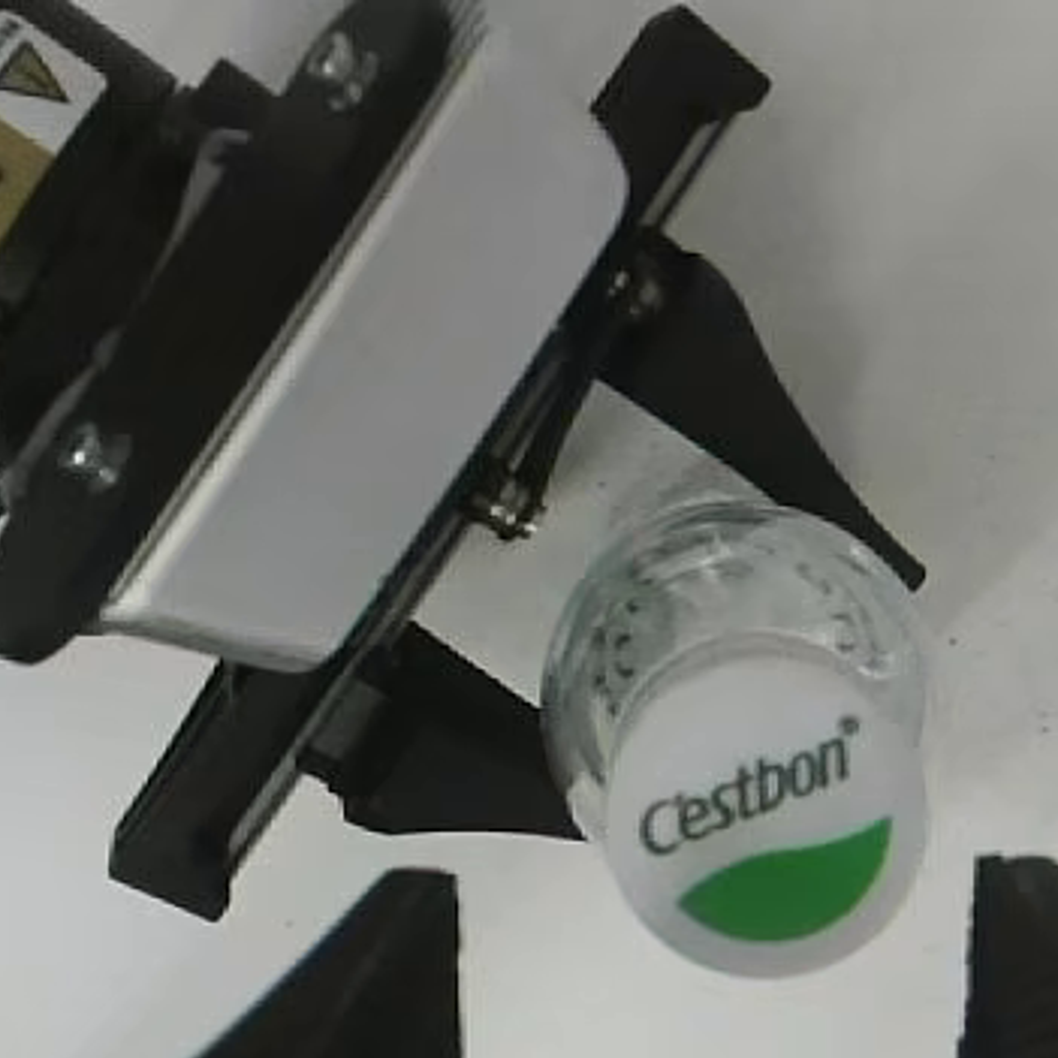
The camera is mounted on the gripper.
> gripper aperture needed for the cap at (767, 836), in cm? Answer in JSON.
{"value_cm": 3.0}
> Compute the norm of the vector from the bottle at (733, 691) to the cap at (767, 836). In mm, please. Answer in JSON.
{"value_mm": 14}
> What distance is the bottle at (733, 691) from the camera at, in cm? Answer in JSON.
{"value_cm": 13.6}
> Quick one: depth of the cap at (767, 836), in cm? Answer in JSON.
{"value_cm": 13.7}
